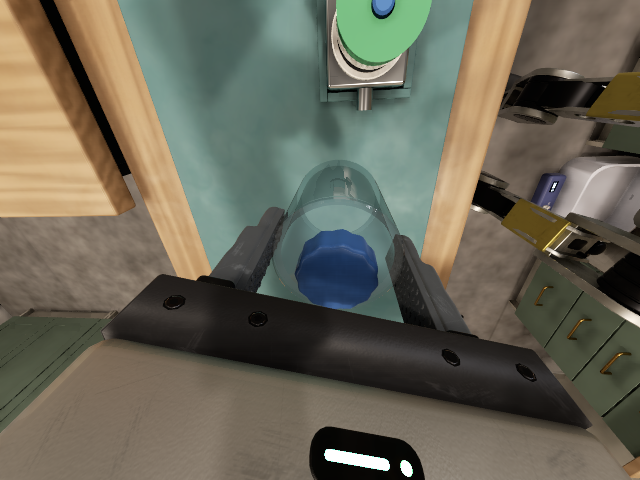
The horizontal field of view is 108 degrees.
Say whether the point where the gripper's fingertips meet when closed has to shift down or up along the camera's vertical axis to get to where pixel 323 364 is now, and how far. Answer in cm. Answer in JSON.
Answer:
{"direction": "down", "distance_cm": 3.1}

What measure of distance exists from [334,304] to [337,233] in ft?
0.122

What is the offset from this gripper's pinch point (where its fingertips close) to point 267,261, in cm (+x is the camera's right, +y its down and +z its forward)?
(-3.8, 1.5, -3.1)

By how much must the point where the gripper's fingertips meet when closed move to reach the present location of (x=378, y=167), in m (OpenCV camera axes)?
(0.057, -0.082, 0.122)

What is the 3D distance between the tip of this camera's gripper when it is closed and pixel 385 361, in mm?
102

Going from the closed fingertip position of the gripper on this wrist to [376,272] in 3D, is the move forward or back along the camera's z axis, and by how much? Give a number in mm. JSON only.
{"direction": "back", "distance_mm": 44}

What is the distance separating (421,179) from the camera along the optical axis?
0.277 metres

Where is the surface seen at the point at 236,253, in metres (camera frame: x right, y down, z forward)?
(-0.035, 0.006, 0.098)

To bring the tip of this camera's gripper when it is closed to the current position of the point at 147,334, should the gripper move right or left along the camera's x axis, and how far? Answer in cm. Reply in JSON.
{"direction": "left", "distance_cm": 4.8}

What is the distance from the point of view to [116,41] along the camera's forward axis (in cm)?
24.1

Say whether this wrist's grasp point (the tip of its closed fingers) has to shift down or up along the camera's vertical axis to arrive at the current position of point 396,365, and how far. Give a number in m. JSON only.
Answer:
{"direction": "down", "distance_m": 0.033}

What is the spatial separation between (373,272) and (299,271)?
0.035 metres

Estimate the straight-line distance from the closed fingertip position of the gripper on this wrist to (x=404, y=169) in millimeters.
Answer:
169

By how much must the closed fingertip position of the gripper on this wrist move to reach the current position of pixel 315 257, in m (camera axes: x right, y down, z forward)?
(-0.013, 0.011, -0.046)

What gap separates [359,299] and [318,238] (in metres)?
0.037

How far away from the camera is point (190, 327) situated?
0.173 feet

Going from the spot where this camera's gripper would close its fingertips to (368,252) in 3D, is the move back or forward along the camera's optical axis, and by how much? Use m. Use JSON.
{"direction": "back", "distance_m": 0.043}

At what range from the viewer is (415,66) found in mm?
224

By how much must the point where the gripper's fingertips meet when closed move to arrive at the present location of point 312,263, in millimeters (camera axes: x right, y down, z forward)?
(-15, 14, -45)

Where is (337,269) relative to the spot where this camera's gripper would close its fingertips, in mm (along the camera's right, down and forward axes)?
(-3, 17, -44)
